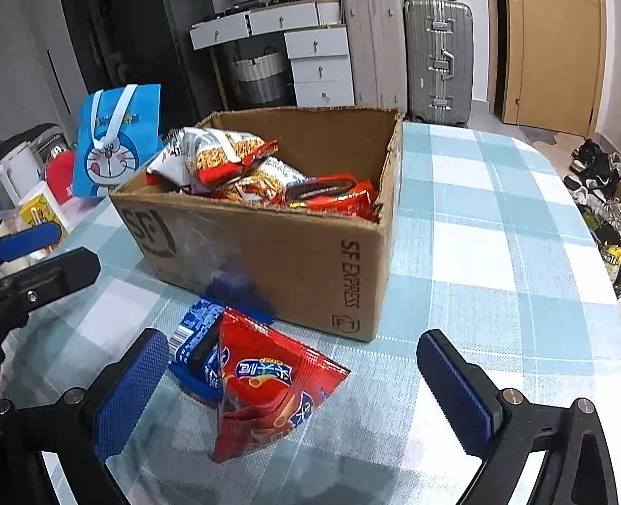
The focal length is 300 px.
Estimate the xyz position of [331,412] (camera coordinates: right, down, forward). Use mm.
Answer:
(15, 105, 180)

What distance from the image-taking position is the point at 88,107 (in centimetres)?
51.7

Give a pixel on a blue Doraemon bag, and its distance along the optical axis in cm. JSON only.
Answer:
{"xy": [116, 139], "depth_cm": 54.4}

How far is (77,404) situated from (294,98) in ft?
7.25

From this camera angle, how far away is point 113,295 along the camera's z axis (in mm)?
277

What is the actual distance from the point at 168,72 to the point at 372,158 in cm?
226.5

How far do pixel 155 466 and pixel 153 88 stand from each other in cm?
67.1

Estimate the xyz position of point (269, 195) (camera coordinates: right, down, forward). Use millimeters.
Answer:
(-34, -47, 245)

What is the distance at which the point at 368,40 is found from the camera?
4.497ft

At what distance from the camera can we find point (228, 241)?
184 millimetres

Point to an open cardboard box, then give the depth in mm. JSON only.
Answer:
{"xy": [294, 262], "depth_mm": 175}

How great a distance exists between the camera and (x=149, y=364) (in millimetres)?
89

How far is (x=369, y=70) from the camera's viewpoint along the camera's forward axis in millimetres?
1506

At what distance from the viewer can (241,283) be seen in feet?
0.70

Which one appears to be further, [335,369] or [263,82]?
[263,82]

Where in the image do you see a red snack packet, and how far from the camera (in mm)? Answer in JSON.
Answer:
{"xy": [269, 388], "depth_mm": 131}

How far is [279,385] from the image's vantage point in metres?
0.14

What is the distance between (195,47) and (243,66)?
431 millimetres

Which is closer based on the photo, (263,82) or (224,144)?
(224,144)

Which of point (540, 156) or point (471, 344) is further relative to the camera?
point (540, 156)

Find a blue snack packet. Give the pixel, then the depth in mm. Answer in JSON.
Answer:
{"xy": [195, 344], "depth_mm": 196}
